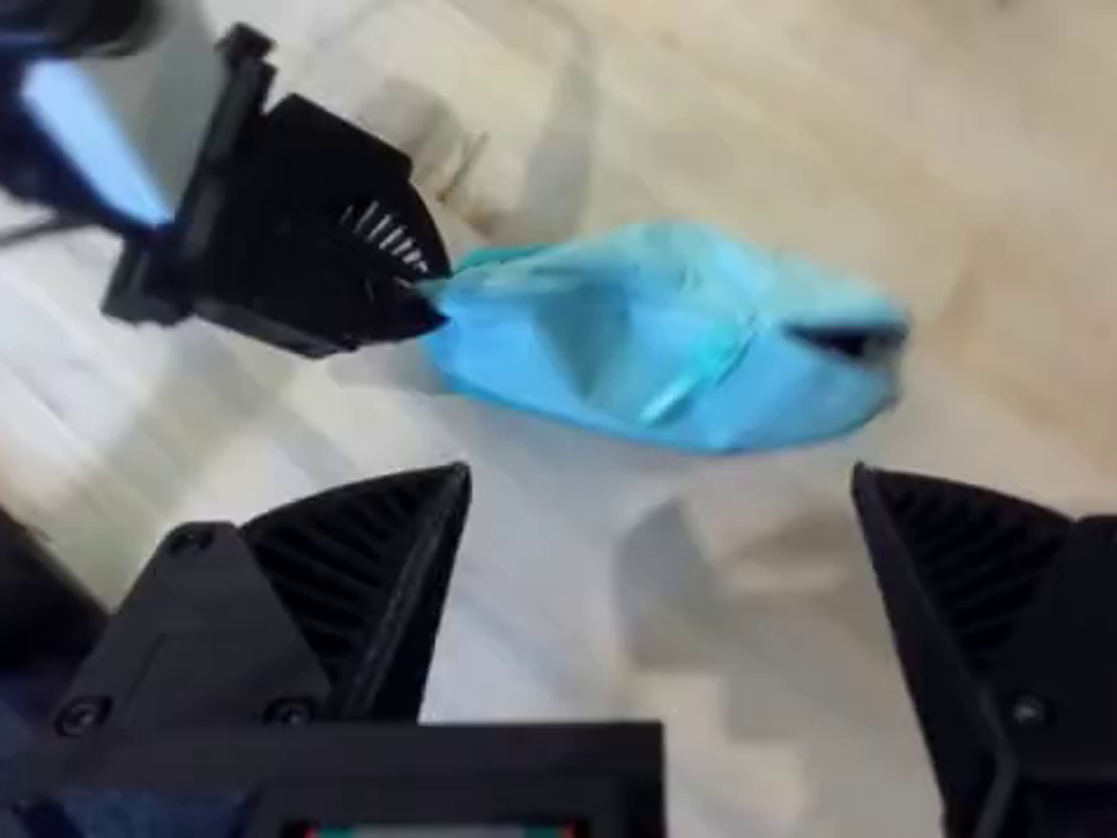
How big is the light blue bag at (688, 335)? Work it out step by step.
True size ≈ 19.9 cm
Endpoints: (429, 286), (893, 374)
Apparent size = √((893 − 429)² + (374 − 286)²) = 472 px
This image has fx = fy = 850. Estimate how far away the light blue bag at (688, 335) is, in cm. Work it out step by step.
Depth = focal length × true size ÷ apparent size = 850 × 19.9 ÷ 472 = 35.8 cm
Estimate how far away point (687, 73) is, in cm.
45.7
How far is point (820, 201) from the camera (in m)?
0.436
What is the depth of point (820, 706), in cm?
39.9
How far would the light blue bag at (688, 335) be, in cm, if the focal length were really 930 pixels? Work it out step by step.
Depth = focal length × true size ÷ apparent size = 930 × 19.9 ÷ 472 = 39.2 cm
